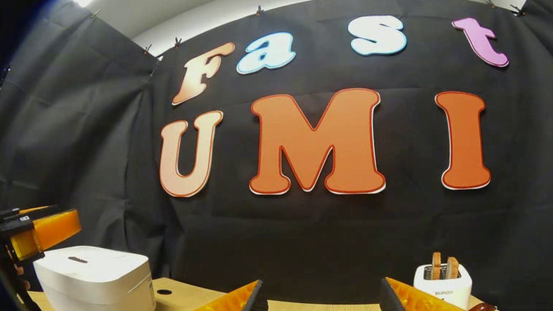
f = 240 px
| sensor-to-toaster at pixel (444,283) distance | 29.0cm |
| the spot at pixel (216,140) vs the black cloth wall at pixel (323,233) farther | the spot at pixel (216,140) |
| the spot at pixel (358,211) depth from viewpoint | 56.0cm |
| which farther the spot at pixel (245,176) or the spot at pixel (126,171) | the spot at pixel (126,171) |
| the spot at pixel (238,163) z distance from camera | 71.0cm |
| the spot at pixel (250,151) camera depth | 70.5cm |
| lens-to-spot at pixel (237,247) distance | 65.8cm |
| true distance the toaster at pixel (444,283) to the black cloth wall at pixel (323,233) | 35.0cm |
